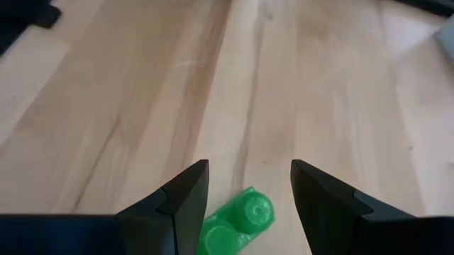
Input: How far must the jaws travel forward to reach the level of the small green block at x=237, y=219 in metres? Just the number.
Output: 0.024
Input: What's the horizontal offset of the small green block at x=237, y=219 from the tool tip in this view in metres? Just the number. Positive means left.
Output: 0.005
